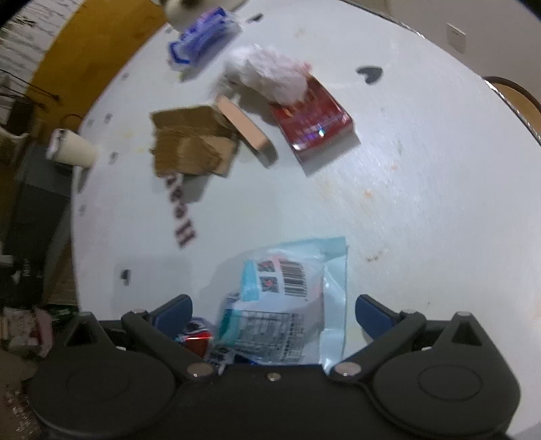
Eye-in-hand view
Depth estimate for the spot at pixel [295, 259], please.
~17.9 cm
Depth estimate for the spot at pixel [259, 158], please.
~24.3 cm
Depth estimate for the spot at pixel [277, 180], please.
~22.8 cm
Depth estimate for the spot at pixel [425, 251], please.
~16.1 cm
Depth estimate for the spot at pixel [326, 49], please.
~23.3 cm
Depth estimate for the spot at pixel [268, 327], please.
~14.9 cm
